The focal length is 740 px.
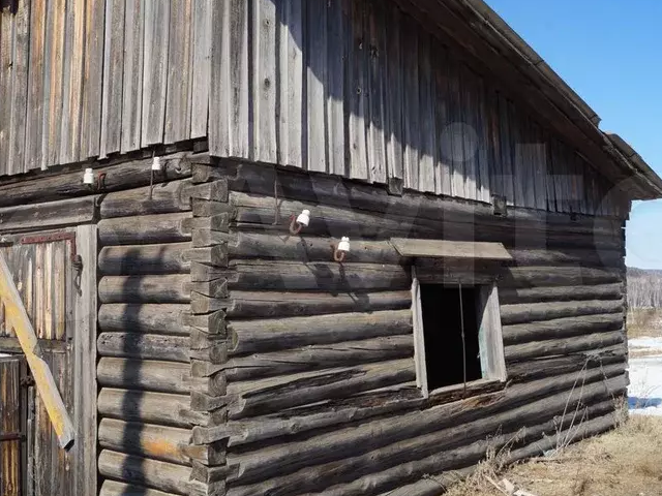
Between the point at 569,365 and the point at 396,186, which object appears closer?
the point at 396,186

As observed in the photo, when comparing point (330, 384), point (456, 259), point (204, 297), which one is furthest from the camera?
point (456, 259)

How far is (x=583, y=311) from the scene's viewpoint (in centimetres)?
1176

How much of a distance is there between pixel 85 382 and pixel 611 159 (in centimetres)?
883

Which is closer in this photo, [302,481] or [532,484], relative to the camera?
[302,481]

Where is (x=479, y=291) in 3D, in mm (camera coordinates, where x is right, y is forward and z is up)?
(1923, 9706, -564)

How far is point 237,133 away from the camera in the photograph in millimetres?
6028

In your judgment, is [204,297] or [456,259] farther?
[456,259]

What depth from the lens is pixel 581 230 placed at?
11.9 meters

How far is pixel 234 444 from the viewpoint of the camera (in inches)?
235

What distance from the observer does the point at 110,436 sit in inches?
250

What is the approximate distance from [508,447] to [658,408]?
20.9 feet

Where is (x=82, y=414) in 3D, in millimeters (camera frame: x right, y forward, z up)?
(-2187, 6503, -1465)

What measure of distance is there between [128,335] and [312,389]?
1.72m

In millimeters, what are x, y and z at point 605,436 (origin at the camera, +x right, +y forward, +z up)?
(4225, 11716, -2897)

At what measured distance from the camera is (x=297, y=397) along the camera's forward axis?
6.62m

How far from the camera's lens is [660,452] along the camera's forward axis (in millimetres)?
10638

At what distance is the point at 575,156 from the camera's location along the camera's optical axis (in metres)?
11.7

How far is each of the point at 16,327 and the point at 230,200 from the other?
106 inches

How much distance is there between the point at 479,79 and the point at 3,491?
24.0 feet

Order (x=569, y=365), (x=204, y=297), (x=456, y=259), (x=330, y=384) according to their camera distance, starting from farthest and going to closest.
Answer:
(x=569, y=365)
(x=456, y=259)
(x=330, y=384)
(x=204, y=297)

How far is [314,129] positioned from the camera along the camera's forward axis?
6948 mm

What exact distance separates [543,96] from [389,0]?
2985 millimetres
